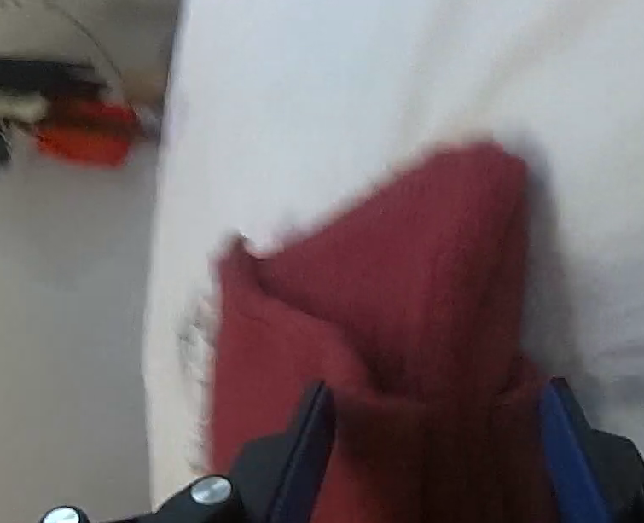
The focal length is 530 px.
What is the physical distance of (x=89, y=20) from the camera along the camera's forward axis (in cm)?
231.7

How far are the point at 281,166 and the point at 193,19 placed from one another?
0.77 meters

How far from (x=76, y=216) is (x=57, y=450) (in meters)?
1.03

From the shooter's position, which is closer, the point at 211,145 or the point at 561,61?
the point at 561,61

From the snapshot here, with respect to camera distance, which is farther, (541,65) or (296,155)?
(296,155)

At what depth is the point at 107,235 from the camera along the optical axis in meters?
2.29

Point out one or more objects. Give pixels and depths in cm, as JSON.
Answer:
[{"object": "wall shelf", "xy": [35, 99], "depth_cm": 183.4}]

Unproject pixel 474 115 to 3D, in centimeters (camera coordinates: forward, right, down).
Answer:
(21.0, 6.3, -6.2)

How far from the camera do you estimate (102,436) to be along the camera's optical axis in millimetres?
2154

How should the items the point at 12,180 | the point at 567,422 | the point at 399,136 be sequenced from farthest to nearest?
the point at 12,180
the point at 399,136
the point at 567,422

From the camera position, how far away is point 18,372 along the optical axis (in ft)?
6.62

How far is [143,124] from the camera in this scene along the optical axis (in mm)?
2215

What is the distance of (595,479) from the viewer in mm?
78

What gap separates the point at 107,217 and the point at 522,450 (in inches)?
95.01

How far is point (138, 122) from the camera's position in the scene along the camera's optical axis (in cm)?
219.6

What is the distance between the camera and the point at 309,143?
37.5 cm

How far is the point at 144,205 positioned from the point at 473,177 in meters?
2.41

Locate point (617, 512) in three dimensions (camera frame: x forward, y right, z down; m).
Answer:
(0.068, 0.046, 0.042)
